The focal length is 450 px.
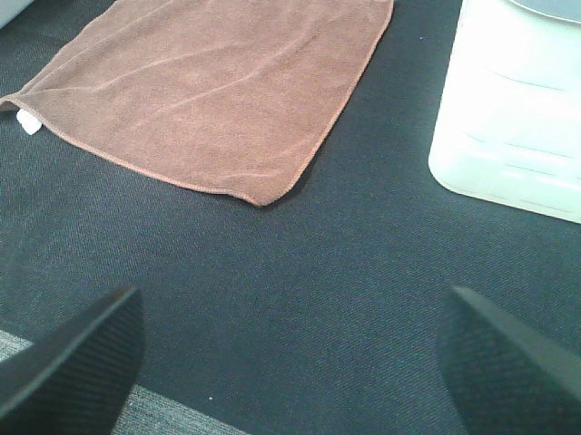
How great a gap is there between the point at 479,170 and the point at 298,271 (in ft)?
0.551

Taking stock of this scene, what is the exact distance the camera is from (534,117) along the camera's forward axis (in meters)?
0.301

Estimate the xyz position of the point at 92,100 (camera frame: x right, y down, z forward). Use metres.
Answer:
(-0.207, -0.106, 0.478)

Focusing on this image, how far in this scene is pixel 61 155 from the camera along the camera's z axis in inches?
17.43

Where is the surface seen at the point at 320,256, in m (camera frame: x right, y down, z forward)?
(0.025, 0.046, 0.382)

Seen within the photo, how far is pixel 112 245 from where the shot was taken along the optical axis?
0.390m

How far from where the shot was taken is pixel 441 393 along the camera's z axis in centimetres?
32.4

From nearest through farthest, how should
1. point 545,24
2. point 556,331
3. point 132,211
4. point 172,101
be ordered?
point 545,24
point 556,331
point 132,211
point 172,101

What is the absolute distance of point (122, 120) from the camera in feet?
1.521

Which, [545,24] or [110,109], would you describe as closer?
[545,24]

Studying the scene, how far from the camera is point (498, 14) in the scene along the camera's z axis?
0.844 feet

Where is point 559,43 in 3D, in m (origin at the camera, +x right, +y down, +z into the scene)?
(0.146, -0.087, 0.250)

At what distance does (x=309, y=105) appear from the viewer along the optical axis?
0.473 metres

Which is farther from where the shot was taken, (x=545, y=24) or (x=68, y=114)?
(x=68, y=114)

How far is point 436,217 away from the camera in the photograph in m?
0.401

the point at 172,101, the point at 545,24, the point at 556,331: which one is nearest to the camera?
the point at 545,24

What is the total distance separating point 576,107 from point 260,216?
0.247 meters

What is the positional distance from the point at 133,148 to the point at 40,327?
180 millimetres

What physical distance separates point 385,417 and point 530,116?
22.6 centimetres

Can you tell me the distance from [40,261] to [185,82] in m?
0.231

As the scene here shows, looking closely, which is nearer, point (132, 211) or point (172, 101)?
point (132, 211)

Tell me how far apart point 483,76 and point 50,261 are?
36.1 cm

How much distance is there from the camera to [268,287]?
1.208 ft
